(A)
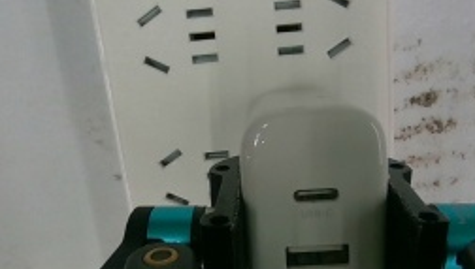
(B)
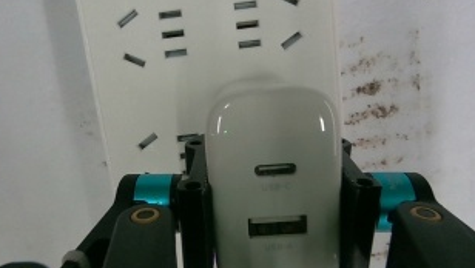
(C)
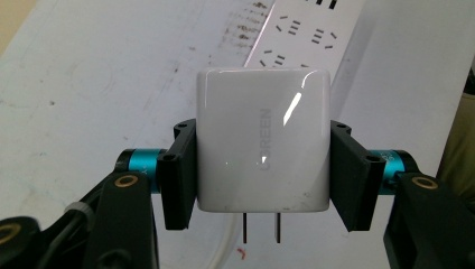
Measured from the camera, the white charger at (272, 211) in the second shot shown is 78 millimetres away.
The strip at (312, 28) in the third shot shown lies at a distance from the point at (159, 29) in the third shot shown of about 176 millimetres.
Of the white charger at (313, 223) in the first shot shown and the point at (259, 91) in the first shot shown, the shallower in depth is the white charger at (313, 223) in the first shot shown.
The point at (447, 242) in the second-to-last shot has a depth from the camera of 62 millimetres.
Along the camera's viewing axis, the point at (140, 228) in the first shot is 82 millimetres out.
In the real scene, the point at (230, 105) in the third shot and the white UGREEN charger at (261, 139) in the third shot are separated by 17 millimetres, point to point.
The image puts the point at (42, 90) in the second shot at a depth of 142 millimetres.
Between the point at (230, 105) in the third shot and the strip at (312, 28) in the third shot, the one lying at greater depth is the strip at (312, 28) in the third shot.
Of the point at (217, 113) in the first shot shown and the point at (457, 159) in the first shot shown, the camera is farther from the point at (457, 159) in the first shot shown.
